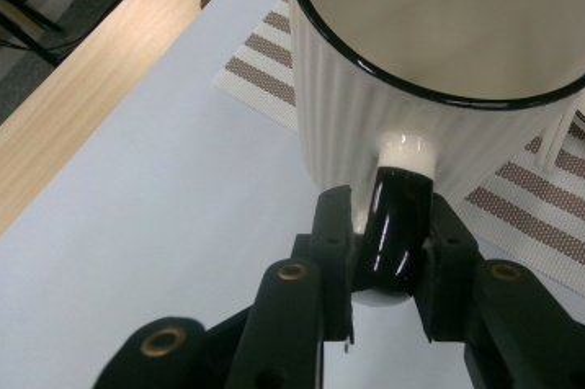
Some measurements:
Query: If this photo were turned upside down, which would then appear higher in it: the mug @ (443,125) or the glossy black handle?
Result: the glossy black handle
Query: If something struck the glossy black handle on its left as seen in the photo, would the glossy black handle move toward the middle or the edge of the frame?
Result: the edge
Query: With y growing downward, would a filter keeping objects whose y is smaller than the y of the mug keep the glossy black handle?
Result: no
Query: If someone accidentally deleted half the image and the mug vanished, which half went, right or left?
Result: right
